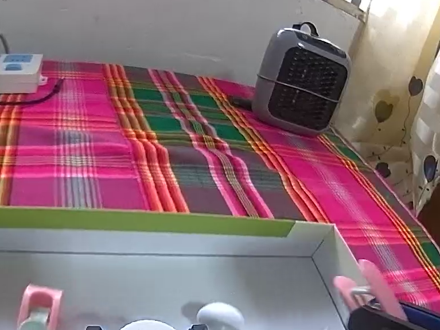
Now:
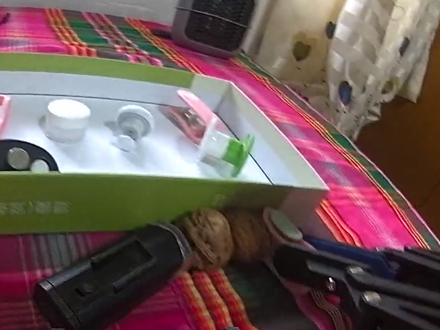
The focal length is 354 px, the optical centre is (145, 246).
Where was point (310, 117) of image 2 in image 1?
[401, 224]
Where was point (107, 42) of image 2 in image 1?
[180, 126]
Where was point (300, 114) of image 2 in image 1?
[392, 220]
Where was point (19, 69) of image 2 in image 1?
[71, 227]
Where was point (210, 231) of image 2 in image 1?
out of view
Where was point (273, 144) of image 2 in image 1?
out of view
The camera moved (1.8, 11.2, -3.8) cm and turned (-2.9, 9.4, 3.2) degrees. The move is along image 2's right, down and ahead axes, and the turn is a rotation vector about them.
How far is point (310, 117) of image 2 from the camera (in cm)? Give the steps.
Match in image 1: (401, 224)
Lens distortion: too large to triangulate
Depth by eye ≈ 41.6 cm
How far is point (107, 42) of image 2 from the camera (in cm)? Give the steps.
Match in image 1: (180, 126)
Lens distortion: too large to triangulate
Depth by eye ≈ 39.3 cm
